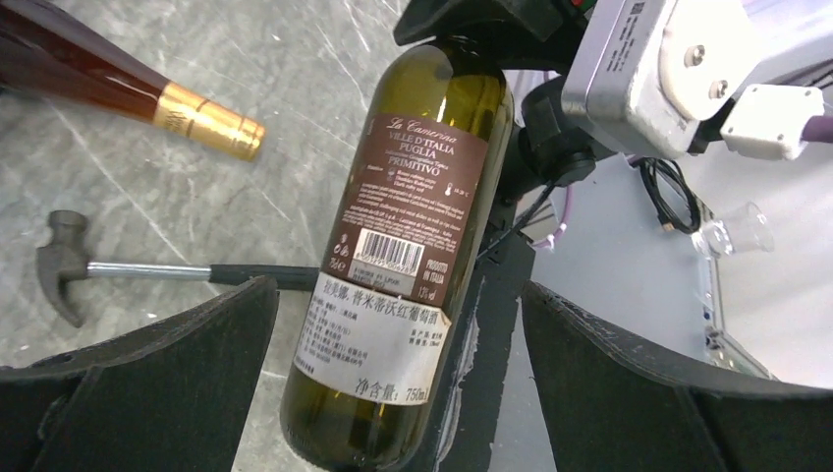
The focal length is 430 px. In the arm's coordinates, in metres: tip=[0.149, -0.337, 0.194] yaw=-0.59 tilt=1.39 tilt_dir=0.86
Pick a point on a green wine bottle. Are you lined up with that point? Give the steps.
Green wine bottle: pixel (386, 304)
Where the gripper would land if it went straight down: (359, 309)
Gap right in the image ≈ 0.009 m
Gap up in the image ≈ 0.003 m
Image right, in the arm's axes = (cos(yaw), sin(yaw)) = (cos(-0.59), sin(-0.59)) = (0.831, -0.556)
Image up, in the arm's axes = (-sin(yaw), cos(yaw)) = (0.556, 0.831)
Move = gap right × image right + gap up × image up = 0.009 × (0.831, -0.556) + 0.003 × (0.556, 0.831) = (0.009, -0.003) m
New position = tip + move = (0.149, -0.337) + (0.009, -0.003) = (0.158, -0.340) m
Length of the move = √(0.009² + (-0.003)²) = 0.009 m
Lined up (within 0.02 m)? 0.009 < 0.02, so yes
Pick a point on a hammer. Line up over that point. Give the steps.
Hammer: pixel (68, 265)
Where the gripper would land if it went straight down: (359, 309)
Gap right in the image ≈ -0.116 m
Gap up in the image ≈ 0.037 m
Image right, in the arm's axes = (cos(yaw), sin(yaw)) = (cos(-0.59), sin(-0.59)) = (0.831, -0.556)
Image up, in the arm's axes = (-sin(yaw), cos(yaw)) = (0.556, 0.831)
Move = gap right × image right + gap up × image up = -0.116 × (0.831, -0.556) + 0.037 × (0.556, 0.831) = (-0.076, 0.095) m
New position = tip + move = (0.149, -0.337) + (-0.076, 0.095) = (0.073, -0.242) m
Length of the move = √((-0.076)² + 0.095²) = 0.122 m
Lined up to begin with (within 0.02 m)? 0.122 ≥ 0.02, so no
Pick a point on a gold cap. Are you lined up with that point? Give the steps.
Gold cap: pixel (189, 115)
Where the gripper would land if it went straight down: (359, 309)
Gap right in the image ≈ -0.082 m
Gap up in the image ≈ 0.130 m
Image right, in the arm's axes = (cos(yaw), sin(yaw)) = (cos(-0.59), sin(-0.59)) = (0.831, -0.556)
Image up, in the arm's axes = (-sin(yaw), cos(yaw)) = (0.556, 0.831)
Move = gap right × image right + gap up × image up = -0.082 × (0.831, -0.556) + 0.130 × (0.556, 0.831) = (0.004, 0.154) m
New position = tip + move = (0.149, -0.337) + (0.004, 0.154) = (0.153, -0.183) m
Length of the move = √(0.004² + 0.154²) = 0.154 m
Lined up (within 0.02 m)? 0.154 ≥ 0.02, so no
